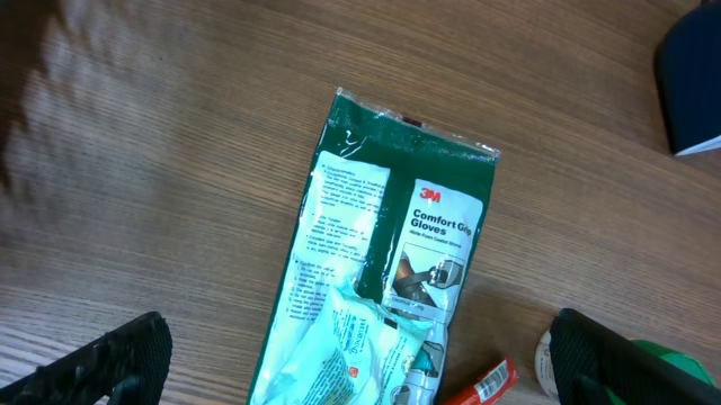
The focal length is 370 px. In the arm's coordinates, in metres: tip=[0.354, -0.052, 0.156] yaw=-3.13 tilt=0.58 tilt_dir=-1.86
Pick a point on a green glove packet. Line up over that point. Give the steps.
Green glove packet: pixel (383, 280)
Spot straight below the gripper: (316, 275)
Offset right in the picture ≈ 0.047 m
Offset up in the picture ≈ -0.005 m
Picture right, in the arm's axes = (cos(yaw), sin(yaw)) = (cos(-3.13), sin(-3.13)) = (-1.000, -0.012)
Picture up, in the arm's axes = (-sin(yaw), cos(yaw)) = (0.012, -1.000)
Move = offset right × picture right + offset up × picture up = 0.047 × (-1.000, -0.012) + (-0.005) × (0.012, -1.000) = (-0.047, 0.004) m
Goal = tip + move = (0.354, -0.052) + (-0.047, 0.004) = (0.307, -0.048) m
Distance to move = √((-0.047)² + 0.004²) = 0.047 m
Already lined up (within 0.02 m)? 0.047 ≥ 0.02, so no
